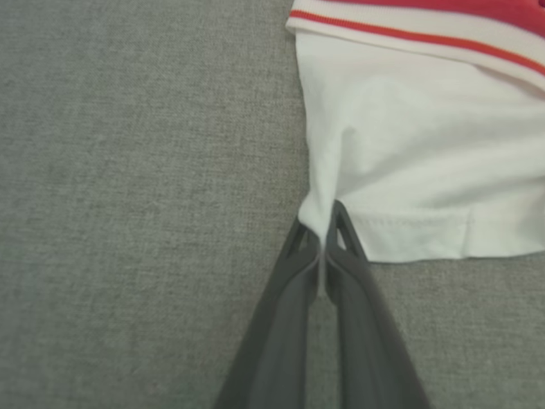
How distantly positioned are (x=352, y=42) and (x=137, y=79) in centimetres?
9.0

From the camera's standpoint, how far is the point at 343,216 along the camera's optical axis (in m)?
0.091

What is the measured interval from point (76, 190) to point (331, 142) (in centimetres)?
8.9

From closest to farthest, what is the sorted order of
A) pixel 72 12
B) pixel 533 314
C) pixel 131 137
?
pixel 533 314 → pixel 131 137 → pixel 72 12

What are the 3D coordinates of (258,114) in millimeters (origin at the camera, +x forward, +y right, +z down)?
(124, -6, -36)

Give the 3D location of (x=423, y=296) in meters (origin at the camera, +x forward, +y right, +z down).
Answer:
(0.098, 0.049, 0.030)

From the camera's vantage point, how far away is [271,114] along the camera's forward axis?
0.123 meters

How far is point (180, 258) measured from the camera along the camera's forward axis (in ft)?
0.345

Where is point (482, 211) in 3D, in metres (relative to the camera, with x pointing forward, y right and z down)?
(0.099, 0.072, 0.002)

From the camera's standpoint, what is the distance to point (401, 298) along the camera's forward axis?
3.88 inches

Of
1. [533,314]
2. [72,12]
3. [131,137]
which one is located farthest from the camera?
[72,12]

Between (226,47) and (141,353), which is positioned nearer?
(141,353)

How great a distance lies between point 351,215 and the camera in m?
0.099

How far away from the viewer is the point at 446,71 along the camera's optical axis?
0.349 ft

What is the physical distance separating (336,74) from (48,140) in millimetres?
109

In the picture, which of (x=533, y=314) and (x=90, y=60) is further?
(x=90, y=60)

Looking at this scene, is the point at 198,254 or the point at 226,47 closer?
the point at 198,254

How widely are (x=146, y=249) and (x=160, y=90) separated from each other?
6.4 cm

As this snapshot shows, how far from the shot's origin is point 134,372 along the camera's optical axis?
0.313ft

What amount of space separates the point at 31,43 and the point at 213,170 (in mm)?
108

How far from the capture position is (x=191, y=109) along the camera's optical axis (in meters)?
0.125

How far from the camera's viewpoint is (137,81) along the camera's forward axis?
0.132m

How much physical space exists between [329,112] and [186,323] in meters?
0.079
